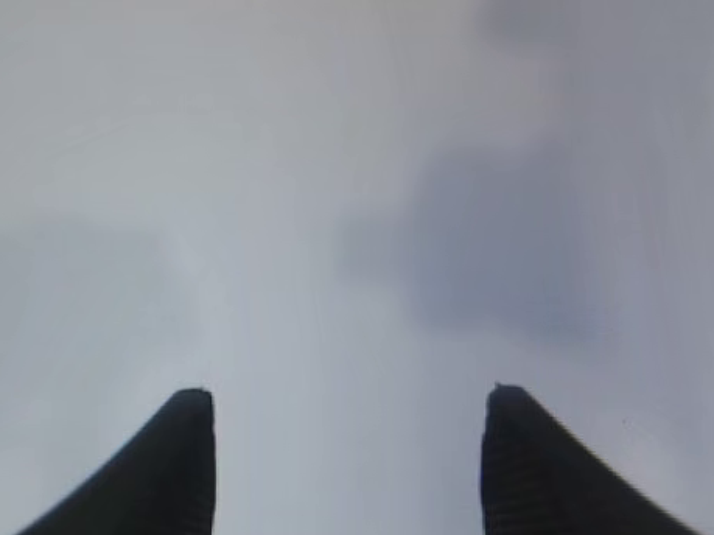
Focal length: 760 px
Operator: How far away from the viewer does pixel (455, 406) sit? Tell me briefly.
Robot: Relative to the camera, pixel (455, 406) sits at a depth of 27.5 cm.
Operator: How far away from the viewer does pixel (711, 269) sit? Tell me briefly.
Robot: Relative to the camera, pixel (711, 269) sits at a depth of 28.8 cm.
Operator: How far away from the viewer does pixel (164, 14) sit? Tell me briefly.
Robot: Relative to the camera, pixel (164, 14) sits at a depth of 28.9 cm.
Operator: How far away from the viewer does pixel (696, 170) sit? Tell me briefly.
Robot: Relative to the camera, pixel (696, 170) sits at a depth of 29.3 cm.
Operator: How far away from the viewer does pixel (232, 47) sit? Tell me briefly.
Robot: Relative to the camera, pixel (232, 47) sits at a depth of 28.9 cm.
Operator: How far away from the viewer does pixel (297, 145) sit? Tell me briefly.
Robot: Relative to the camera, pixel (297, 145) sits at a depth of 28.5 cm.
